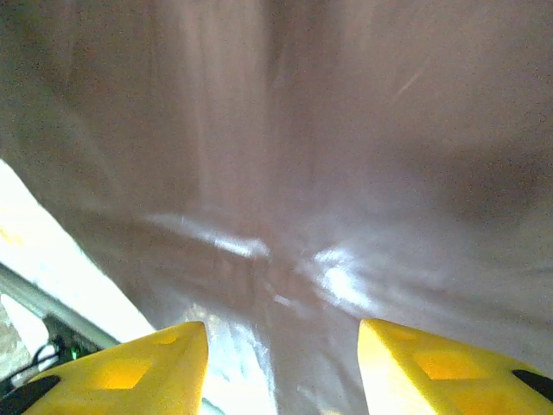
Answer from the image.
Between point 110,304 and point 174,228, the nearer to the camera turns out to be point 174,228.
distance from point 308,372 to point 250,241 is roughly 0.085m
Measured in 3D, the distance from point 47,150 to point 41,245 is 0.152m.
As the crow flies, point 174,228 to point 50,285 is 0.299m.
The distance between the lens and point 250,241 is 0.172m.
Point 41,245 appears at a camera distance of 0.355m.
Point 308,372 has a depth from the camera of 0.192m.
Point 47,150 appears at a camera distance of 0.254m.
